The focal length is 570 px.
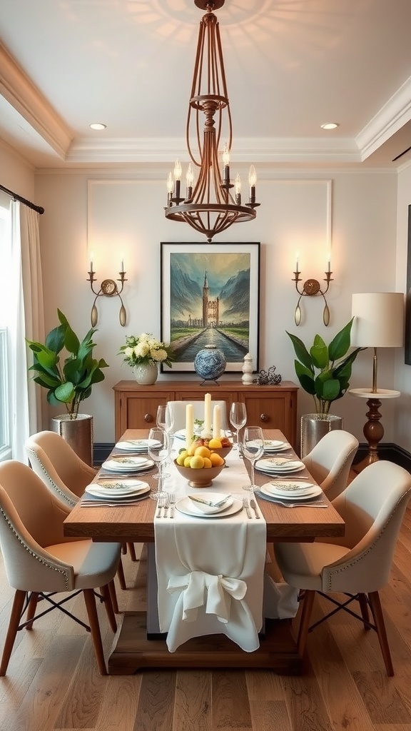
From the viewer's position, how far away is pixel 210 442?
2.43 m

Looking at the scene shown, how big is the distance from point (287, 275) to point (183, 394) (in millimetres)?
1476

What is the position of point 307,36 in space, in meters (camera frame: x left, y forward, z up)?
(-0.53, 2.97, 1.71)

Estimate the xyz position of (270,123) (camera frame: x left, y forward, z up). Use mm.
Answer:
(-494, 4309, 1833)

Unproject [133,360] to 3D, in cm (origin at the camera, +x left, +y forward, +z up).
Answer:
(60, 479, 4)

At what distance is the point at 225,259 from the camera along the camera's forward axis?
16.8 ft

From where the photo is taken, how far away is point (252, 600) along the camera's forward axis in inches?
81.4

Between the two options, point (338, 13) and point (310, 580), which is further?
point (338, 13)

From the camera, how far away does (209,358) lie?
483cm

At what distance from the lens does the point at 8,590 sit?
301cm

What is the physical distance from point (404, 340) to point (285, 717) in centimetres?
359

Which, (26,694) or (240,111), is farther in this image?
(240,111)

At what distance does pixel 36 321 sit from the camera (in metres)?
4.87

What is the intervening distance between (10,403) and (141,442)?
73.2 inches

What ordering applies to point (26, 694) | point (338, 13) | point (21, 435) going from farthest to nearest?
point (21, 435)
point (338, 13)
point (26, 694)

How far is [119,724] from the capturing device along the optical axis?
199 cm

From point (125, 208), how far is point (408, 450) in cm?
330

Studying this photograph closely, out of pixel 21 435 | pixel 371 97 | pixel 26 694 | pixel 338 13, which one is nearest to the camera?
pixel 26 694

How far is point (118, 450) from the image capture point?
9.96 feet

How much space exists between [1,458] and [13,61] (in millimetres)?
2732

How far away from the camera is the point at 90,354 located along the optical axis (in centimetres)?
457

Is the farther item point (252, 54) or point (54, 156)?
point (54, 156)

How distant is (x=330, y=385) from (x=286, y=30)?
2.60 meters
